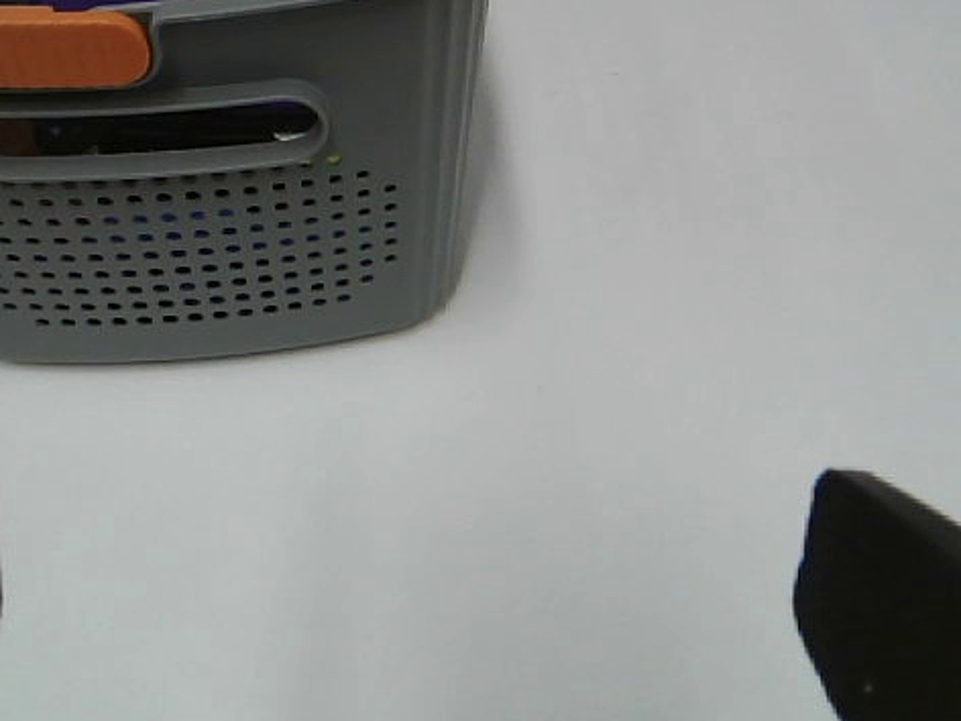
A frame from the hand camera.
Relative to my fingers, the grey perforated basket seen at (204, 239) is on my left.
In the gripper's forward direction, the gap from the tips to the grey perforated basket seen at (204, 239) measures 255mm.
